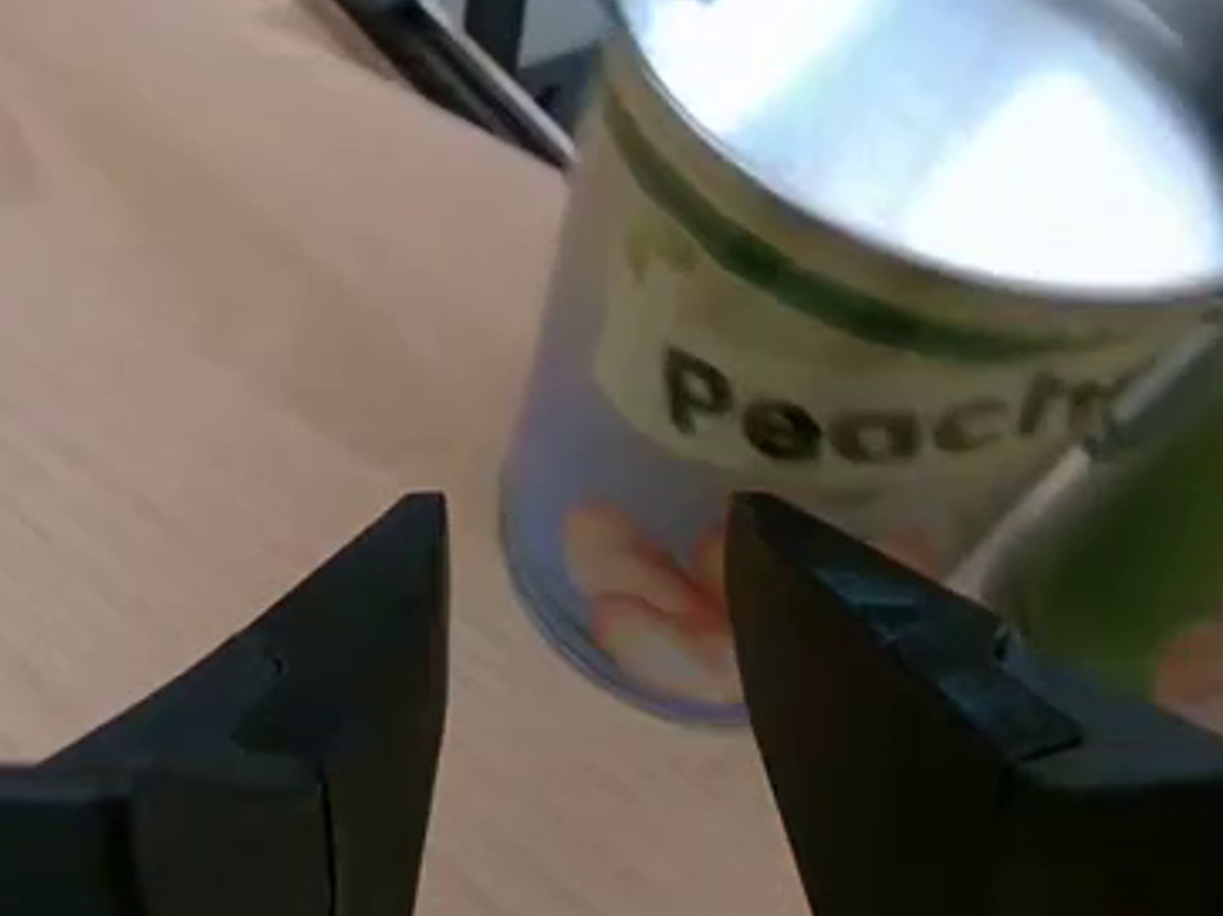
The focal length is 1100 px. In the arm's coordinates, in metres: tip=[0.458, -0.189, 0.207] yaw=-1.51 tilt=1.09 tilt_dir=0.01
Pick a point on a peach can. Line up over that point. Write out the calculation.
Peach can: pixel (913, 305)
Where the gripper would land: (532, 762)
Error right in the picture ≈ 0.021 m
Error up in the picture ≈ 0.005 m
Picture right, in the arm's axes = (cos(yaw), sin(yaw)) = (cos(-1.51), sin(-1.51)) = (0.061, -0.998)
Picture up, in the arm's axes = (-sin(yaw), cos(yaw)) = (0.998, 0.061)
Move = error right * picture right + error up * picture up = 0.021 * (0.061, -0.998) + 0.005 * (0.998, 0.061) = (0.006, -0.021) m
Goal = tip + move = (0.458, -0.189) + (0.006, -0.021) = (0.464, -0.210) m
Length of the move = sqrt(0.006^2 + (-0.021)^2) = 0.022 m
Lined up before the move (within 0.02 m)? 0.022 >= 0.02, so no
